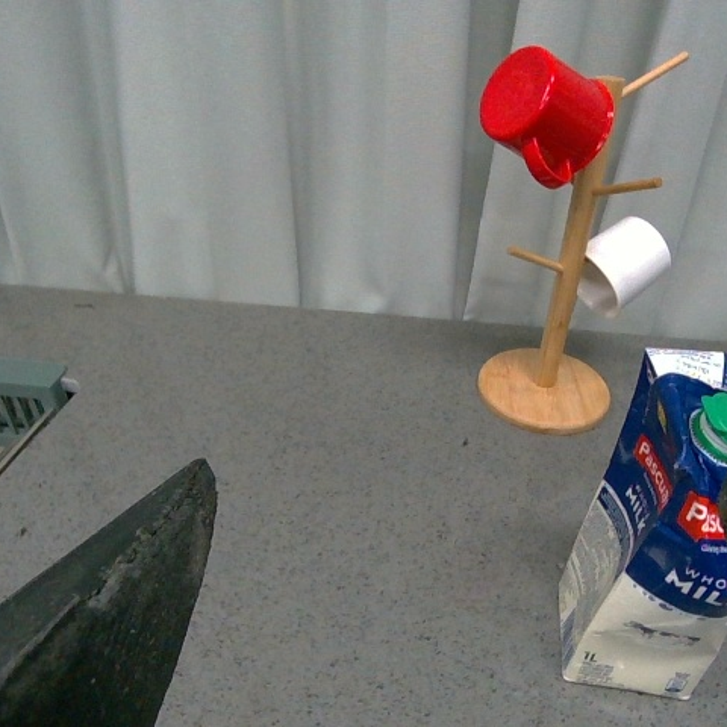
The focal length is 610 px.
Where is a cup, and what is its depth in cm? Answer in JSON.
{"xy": [547, 112], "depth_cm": 39.6}
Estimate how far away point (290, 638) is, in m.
0.374
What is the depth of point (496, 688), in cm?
35.6
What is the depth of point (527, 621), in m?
0.393
